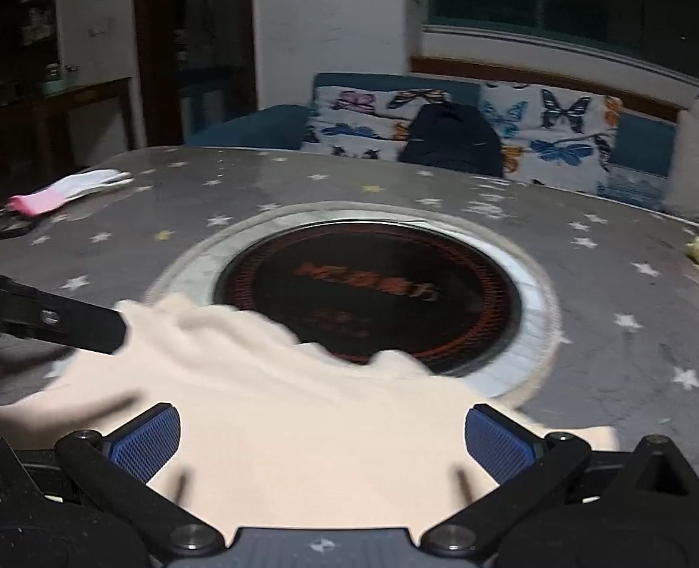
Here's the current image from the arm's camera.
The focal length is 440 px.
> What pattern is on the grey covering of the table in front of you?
Scattered stars
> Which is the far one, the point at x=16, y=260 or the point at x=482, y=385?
point at x=16, y=260
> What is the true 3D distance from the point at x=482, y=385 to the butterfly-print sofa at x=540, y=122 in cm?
166
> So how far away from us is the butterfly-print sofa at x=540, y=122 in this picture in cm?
157
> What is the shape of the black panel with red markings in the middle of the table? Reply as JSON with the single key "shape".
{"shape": "round"}
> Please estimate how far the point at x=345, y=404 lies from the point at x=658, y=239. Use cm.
44
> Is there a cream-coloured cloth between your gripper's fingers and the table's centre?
Yes, there is.
